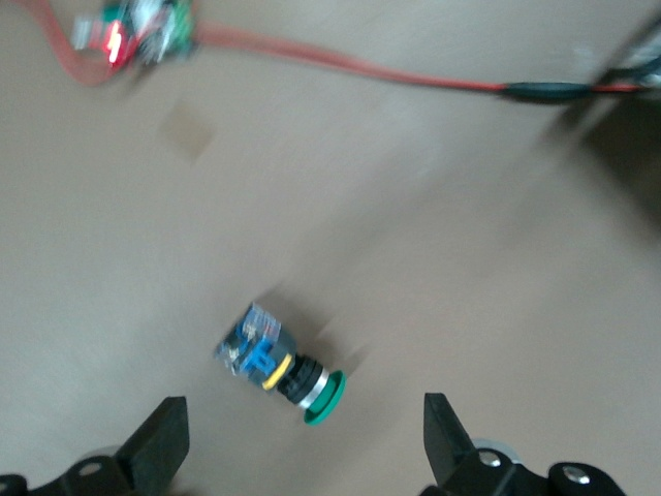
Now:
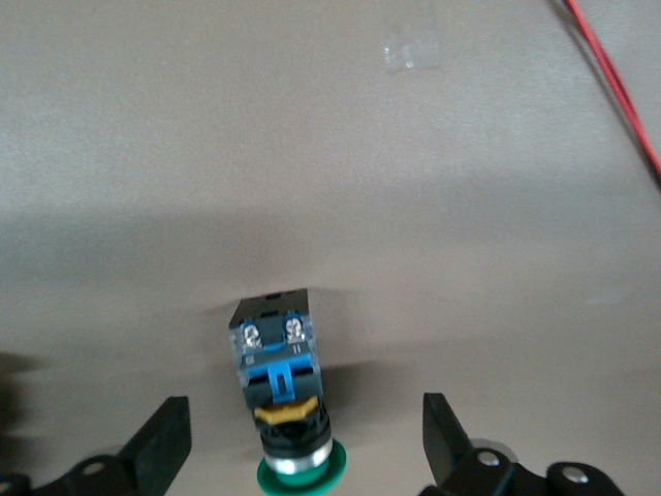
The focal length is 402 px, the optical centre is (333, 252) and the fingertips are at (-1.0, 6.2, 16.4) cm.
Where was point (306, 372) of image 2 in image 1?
[272, 345]
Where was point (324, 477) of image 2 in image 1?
[333, 393]
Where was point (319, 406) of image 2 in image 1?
[292, 359]
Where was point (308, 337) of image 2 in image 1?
[258, 328]
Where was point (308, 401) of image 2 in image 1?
[283, 361]
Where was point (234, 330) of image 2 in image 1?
[219, 355]
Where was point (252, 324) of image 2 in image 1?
[226, 345]
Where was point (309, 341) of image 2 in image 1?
[260, 330]
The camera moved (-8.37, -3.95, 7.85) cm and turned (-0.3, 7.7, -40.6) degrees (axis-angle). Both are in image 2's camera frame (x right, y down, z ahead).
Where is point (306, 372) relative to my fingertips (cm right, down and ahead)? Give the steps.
Same point in image 1: (272, 345)
Lens distortion: small
Without the rotation = (272, 345) rotated by (0.3, -7.7, 40.6) degrees = (172, 263)
Disparity in x = 172 - 306 = -134 px
Pixels from centre = 172 - 333 = -161 px
Depth = (focal length * move right - pixels from centre * move ahead) / disparity = (402 * (-8.37) - (-161) * 7.85) / (-134) = (-3364.74 - (-1263.85)) / (-134) = -2100.89 / (-134) = 15.7 cm
Right of the camera = (x - centre x) * depth / focal length = (306 - 333) * 15.7 / 402 = -1.1 cm
Down from the camera = (y - centre y) * depth / focal length = (372 - 252) * 15.7 / 402 = 4.7 cm
Offset = (right, down, depth) - fingertips = (-1.1, 4.7, 15.7) - (-1.0, 6.2, 16.4) = (-0.1, -1.5, -0.7) cm
Between the fingers? maybe
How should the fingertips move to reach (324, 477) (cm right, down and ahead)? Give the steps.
Same point in image 1: (333, 393)
Lens distortion: small
Without the rotation = (333, 393) rotated by (0.3, -7.7, 40.6) degrees = (189, 341)
Disparity in y = 341 - 477 = -136 px
Pixels from centre = 341 - 252 = 89 px
Depth = (focal length * move down - pixels from centre * move ahead) / disparity = (402 * (-3.95) - 89 * 7.85) / (-136) = (-1587.9 - 698.65) / (-136) = -2286.55 / (-136) = 16.8 cm
Right of the camera = (x - centre x) * depth / focal length = (324 - 333) * 16.8 / 402 = -0.4 cm
Down from the camera = (y - centre y) * depth / focal length = (477 - 252) * 16.8 / 402 = 9.4 cm
Offset = (right, down, depth) - fingertips = (-0.4, 9.4, 16.8) - (-1.0, 6.2, 16.4) = (0.6, 3.2, 0.4) cm
Between the fingers? no
